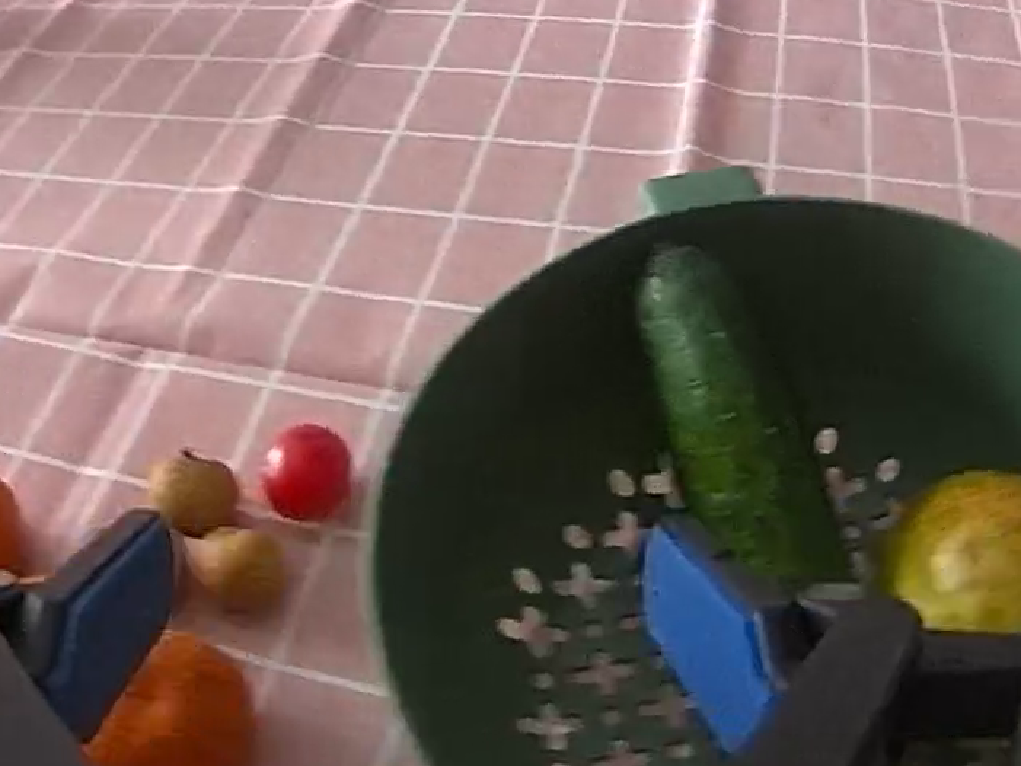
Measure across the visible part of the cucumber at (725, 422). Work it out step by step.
Physical span: about 3.0 cm
Edge pixels: (670, 441), (789, 402)
Span in the image = sqrt((789 - 670)^2 + (441 - 402)^2) = 125 px
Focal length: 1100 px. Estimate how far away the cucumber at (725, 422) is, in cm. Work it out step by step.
Depth = focal length * physical span / span in the image = 1100 * 3.0 / 125 = 26.4 cm
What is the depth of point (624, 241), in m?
0.277
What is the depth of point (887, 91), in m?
0.432
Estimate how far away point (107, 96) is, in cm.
51.2
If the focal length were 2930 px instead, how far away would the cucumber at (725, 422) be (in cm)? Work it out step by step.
Depth = focal length * physical span / span in the image = 2930 * 3.0 / 125 = 70.3 cm
